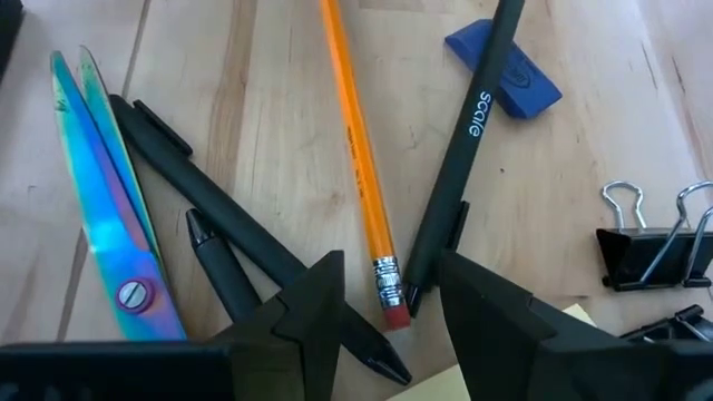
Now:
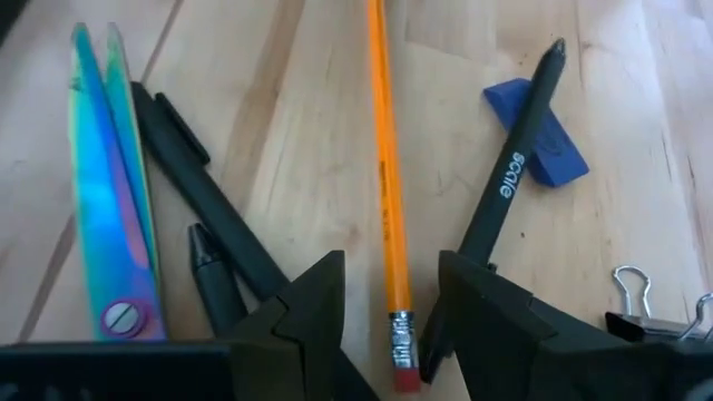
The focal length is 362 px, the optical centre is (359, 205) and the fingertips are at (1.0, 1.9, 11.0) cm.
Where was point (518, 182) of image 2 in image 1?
[486, 119]
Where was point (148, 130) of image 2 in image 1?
[131, 134]
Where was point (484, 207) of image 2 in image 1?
[453, 149]
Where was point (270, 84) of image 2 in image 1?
[237, 76]
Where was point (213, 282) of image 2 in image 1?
[213, 255]
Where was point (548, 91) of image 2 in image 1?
[511, 26]
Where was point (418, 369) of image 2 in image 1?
[406, 306]
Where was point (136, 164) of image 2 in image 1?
[125, 165]
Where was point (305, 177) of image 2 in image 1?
[282, 154]
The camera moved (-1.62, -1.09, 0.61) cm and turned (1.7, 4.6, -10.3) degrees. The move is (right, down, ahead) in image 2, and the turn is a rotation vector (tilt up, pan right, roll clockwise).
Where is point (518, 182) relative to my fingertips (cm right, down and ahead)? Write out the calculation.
In image 1: (486, 119)
Lens distortion: small
Without the rotation = (486, 119) rotated by (-1.7, -4.6, 10.3) degrees = (466, 153)
Shift in x = 466 − 518 = -52 px
Pixels from centre = 466 − 359 = 107 px
Depth = (focal length × move right − pixels from centre × move ahead) ÷ shift = (362 × (-1.62) − 107 × 0.61) ÷ (-52) = (-586.44 − 65.27) ÷ (-52) = -651.71 ÷ (-52) = 12.5 cm
Right of the camera = (x − centre x) × depth ÷ focal length = (518 − 359) × 12.5 ÷ 362 = 5.5 cm
Down from the camera = (y − centre y) × depth ÷ focal length = (182 − 205) × 12.5 ÷ 362 = -0.8 cm
Offset = (right, down, depth) − fingertips = (5.5, -0.8, 12.5) − (1.0, 1.9, 11.0) = (4.5, -2.7, 1.5) cm
Between the fingers? no
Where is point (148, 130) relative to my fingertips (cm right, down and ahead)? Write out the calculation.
In image 1: (131, 134)
Lens distortion: small
Without the rotation = (131, 134) rotated by (-1.7, -4.6, 10.3) degrees = (107, 97)
Shift in x = 107 − 148 = -41 px
Pixels from centre = 107 − 359 = -252 px
Depth = (focal length × move right − pixels from centre × move ahead) ÷ shift = (362 × (-1.62) − (-252) × 0.61) ÷ (-41) = (-586.44 − (-153.72)) ÷ (-41) = -432.72 ÷ (-41) = 10.6 cm
Right of the camera = (x − centre x) × depth ÷ focal length = (148 − 359) × 10.6 ÷ 362 = -6.2 cm
Down from the camera = (y − centre y) × depth ÷ focal length = (130 − 205) × 10.6 ÷ 362 = -2.2 cm
Offset = (right, down, depth) − fingertips = (-6.2, -2.2, 10.6) − (1.0, 1.9, 11.0) = (-7.2, -4.1, -0.4) cm
Between the fingers? no
